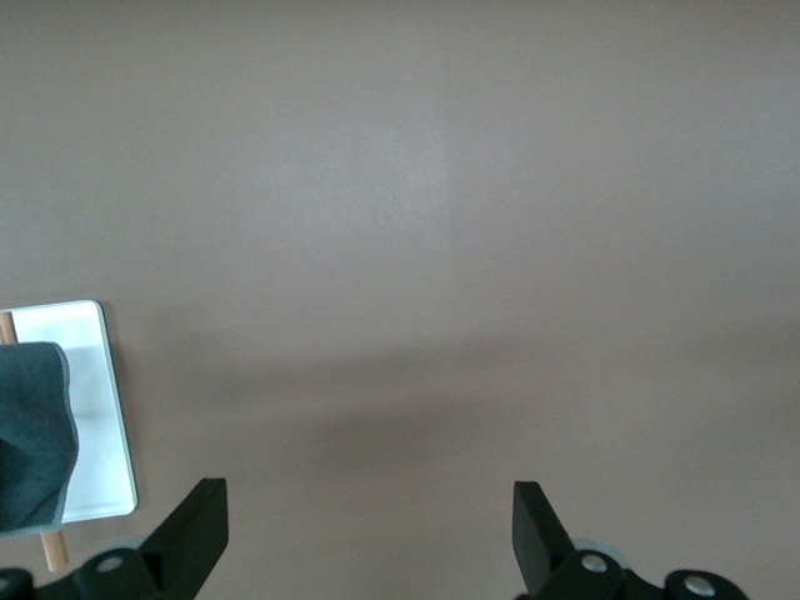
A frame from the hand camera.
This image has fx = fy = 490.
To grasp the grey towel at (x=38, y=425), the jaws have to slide left.
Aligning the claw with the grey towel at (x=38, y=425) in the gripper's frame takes 30.8 centimeters left and 6.4 centimeters down.
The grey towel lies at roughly 41.6 centimeters from the camera.
